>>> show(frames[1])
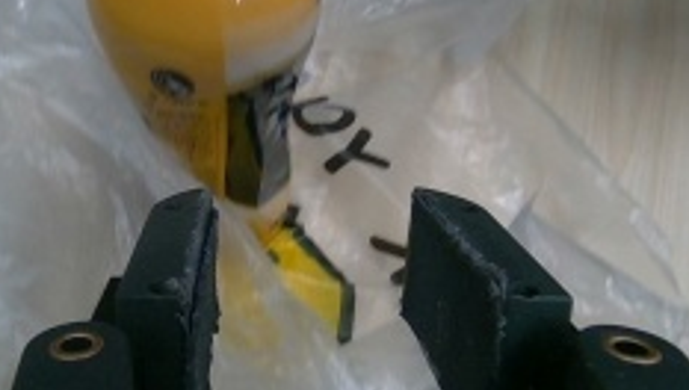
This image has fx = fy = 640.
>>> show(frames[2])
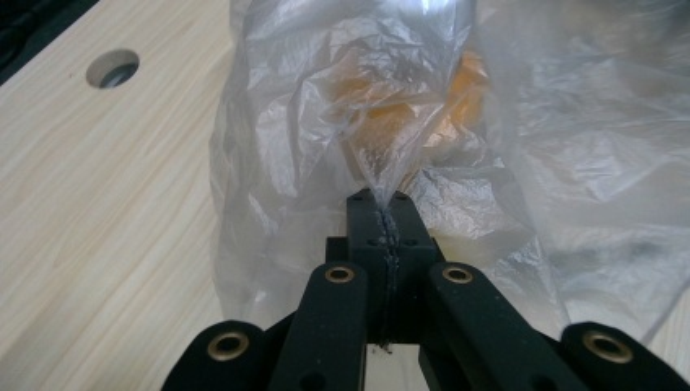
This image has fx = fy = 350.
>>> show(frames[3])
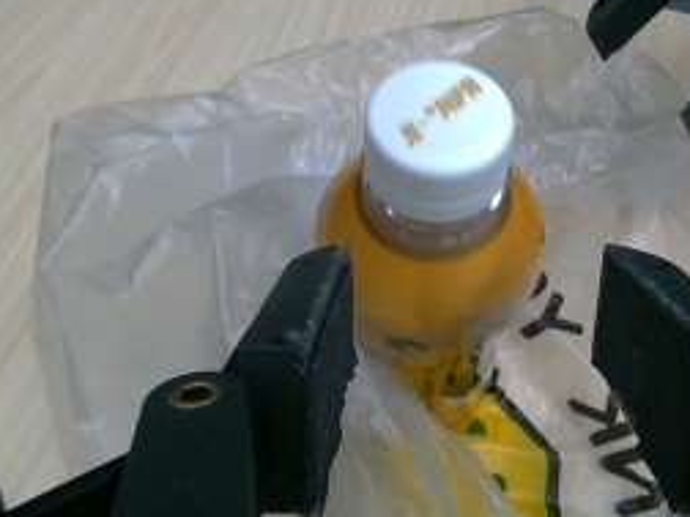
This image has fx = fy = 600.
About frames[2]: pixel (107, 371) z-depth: 21.2 cm
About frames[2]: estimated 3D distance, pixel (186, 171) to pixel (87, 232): 8.1 cm
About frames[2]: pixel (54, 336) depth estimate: 22.3 cm
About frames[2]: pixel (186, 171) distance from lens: 27.0 cm
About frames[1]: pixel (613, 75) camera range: 33.2 cm
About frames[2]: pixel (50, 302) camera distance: 23.3 cm
